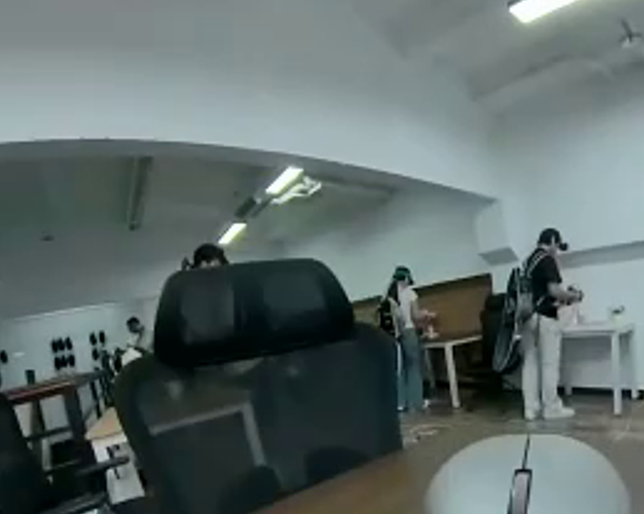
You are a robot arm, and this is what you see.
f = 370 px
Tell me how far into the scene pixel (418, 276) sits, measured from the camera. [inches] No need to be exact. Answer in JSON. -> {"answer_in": 203}
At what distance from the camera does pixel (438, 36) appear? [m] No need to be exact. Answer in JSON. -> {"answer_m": 3.01}
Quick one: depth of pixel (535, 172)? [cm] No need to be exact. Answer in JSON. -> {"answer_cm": 353}
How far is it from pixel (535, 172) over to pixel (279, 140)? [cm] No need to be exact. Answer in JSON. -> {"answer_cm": 251}
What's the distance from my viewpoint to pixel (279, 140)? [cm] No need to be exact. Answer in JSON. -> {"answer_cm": 271}
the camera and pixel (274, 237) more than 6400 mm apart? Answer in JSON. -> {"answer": true}
